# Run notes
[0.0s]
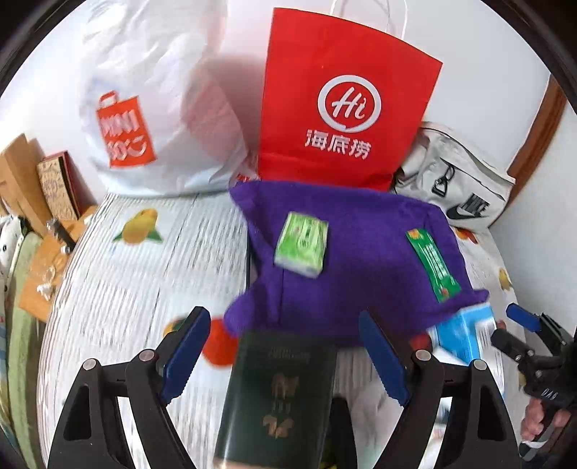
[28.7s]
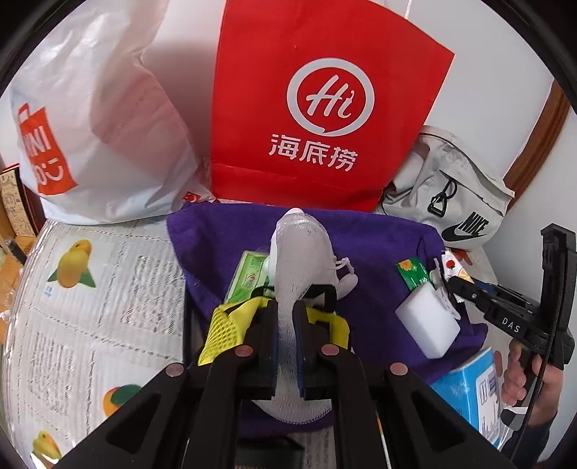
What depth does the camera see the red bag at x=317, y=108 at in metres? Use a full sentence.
The estimated depth of the red bag at x=317, y=108 from the camera is 0.189 m.
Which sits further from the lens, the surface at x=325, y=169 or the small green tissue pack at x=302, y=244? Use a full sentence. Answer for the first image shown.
Comparing the small green tissue pack at x=302, y=244 with the surface at x=325, y=169, the object at greater depth is the surface at x=325, y=169.
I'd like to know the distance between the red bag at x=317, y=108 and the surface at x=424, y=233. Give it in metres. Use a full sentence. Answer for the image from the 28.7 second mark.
The estimated distance from the surface at x=424, y=233 to the red bag at x=317, y=108 is 0.232 m.
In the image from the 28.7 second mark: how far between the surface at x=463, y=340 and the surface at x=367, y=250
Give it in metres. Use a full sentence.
The Euclidean distance from the surface at x=463, y=340 to the surface at x=367, y=250 measures 0.185 m.
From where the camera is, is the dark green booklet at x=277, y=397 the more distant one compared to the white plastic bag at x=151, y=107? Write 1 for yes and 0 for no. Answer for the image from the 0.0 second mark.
0
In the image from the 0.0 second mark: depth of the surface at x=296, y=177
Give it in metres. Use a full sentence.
The camera is separated from the surface at x=296, y=177 by 0.349 m.
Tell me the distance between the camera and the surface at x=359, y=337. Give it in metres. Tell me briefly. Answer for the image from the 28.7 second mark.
The depth of the surface at x=359, y=337 is 0.199 m.
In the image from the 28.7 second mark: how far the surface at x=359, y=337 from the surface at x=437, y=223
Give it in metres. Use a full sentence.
The segment joining the surface at x=359, y=337 and the surface at x=437, y=223 has a length of 0.227 m.
